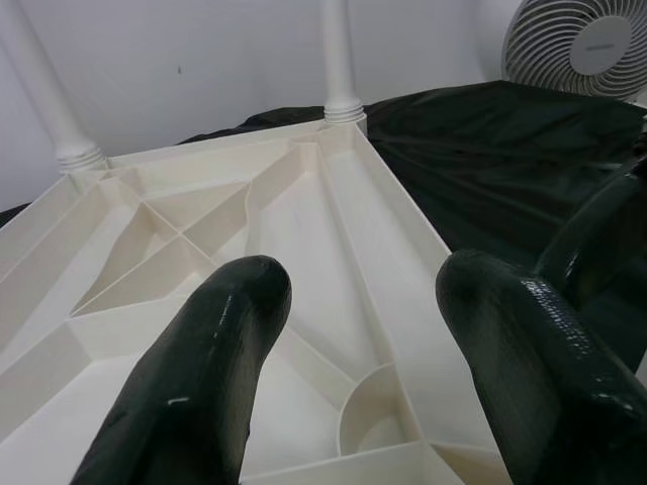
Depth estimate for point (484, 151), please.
19.5 inches.
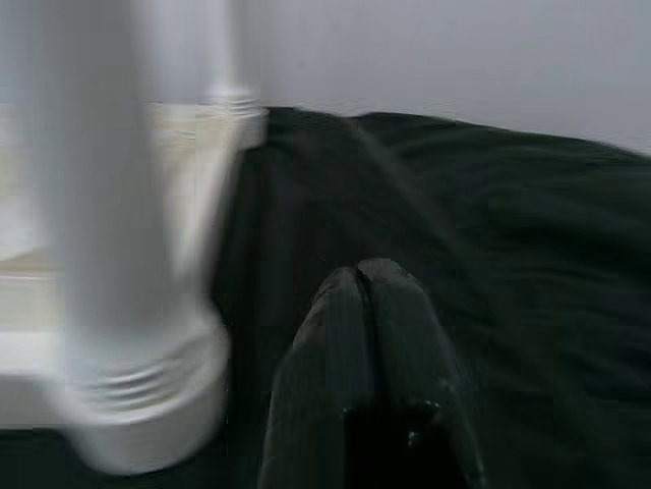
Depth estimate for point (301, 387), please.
2.4 inches.
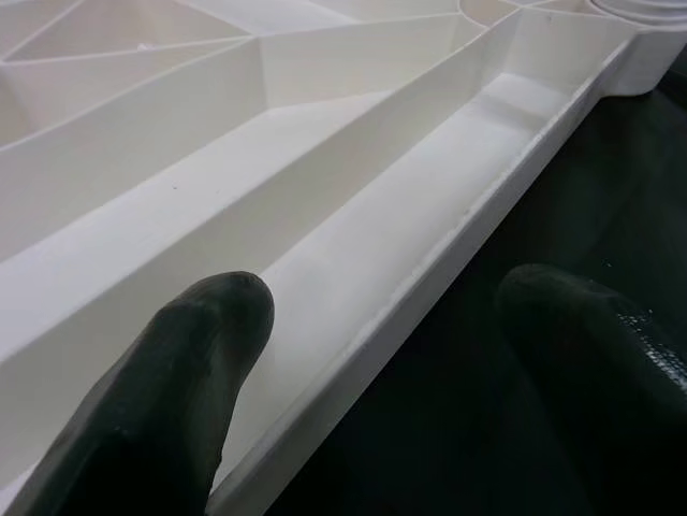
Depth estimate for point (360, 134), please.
6.3 inches.
